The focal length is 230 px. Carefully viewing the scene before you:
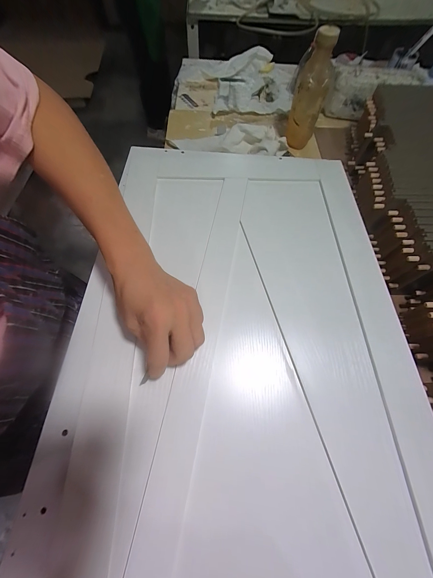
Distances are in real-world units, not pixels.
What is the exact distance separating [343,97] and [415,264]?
0.53 metres

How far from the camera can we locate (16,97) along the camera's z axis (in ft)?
0.70

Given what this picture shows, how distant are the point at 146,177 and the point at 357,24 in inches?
49.47

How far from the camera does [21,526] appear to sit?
215 millimetres

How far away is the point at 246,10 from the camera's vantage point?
0.95 meters

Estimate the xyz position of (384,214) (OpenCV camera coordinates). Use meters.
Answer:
(0.295, -0.131, 0.404)

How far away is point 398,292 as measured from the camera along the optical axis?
1.385ft

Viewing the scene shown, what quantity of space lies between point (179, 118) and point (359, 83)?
48.2 cm

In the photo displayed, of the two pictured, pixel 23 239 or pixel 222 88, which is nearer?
pixel 23 239

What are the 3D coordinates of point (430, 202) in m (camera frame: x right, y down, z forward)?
(0.348, -0.140, 0.372)

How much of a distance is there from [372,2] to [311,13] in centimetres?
33.1

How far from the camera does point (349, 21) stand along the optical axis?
36.85 inches

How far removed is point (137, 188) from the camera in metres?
0.42

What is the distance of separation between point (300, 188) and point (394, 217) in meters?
0.16

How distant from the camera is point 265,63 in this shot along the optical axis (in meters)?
0.74

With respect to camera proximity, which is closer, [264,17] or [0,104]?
[0,104]

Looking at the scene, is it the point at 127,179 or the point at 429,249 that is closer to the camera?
the point at 429,249

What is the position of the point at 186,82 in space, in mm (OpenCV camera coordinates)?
(-98, -670, 743)

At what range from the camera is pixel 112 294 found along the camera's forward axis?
307 millimetres

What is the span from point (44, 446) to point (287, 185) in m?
0.50

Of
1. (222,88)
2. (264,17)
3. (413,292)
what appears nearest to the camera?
(413,292)

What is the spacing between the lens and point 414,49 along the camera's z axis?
606mm

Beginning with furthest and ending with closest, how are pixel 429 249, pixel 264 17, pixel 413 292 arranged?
pixel 264 17 → pixel 413 292 → pixel 429 249
